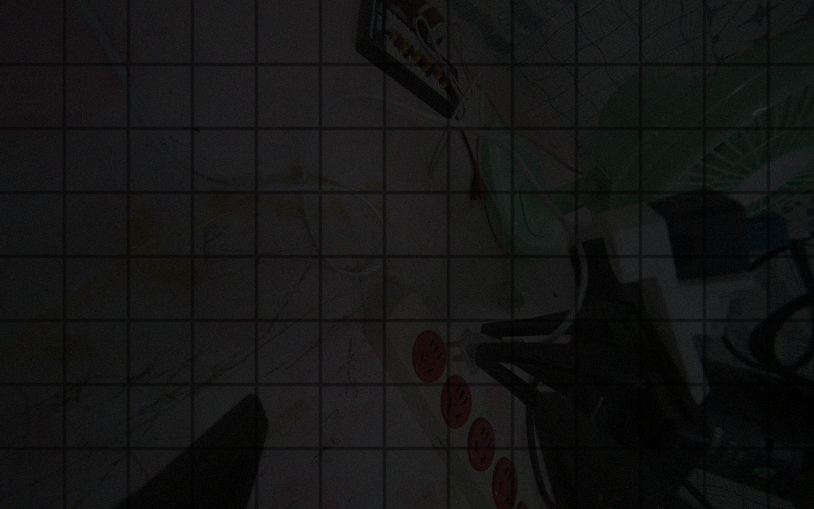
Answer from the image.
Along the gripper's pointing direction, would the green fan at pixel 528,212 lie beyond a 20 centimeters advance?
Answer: Yes.
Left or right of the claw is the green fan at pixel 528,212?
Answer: Right.
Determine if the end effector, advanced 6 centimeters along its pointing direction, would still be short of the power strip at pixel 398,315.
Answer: Yes.
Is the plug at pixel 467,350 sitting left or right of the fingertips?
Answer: Right.
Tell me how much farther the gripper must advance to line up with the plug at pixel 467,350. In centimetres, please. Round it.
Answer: 9 centimeters.
